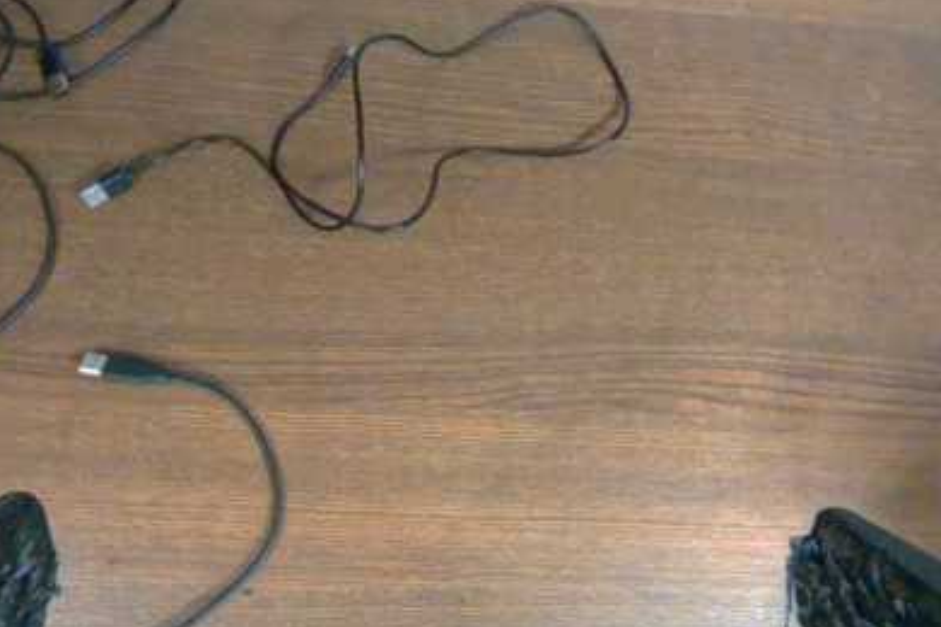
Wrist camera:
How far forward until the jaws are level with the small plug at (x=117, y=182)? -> ~370 mm
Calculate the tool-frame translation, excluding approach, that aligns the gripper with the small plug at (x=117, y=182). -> left by 195 mm, then down by 88 mm
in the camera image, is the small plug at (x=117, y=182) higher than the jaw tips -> yes
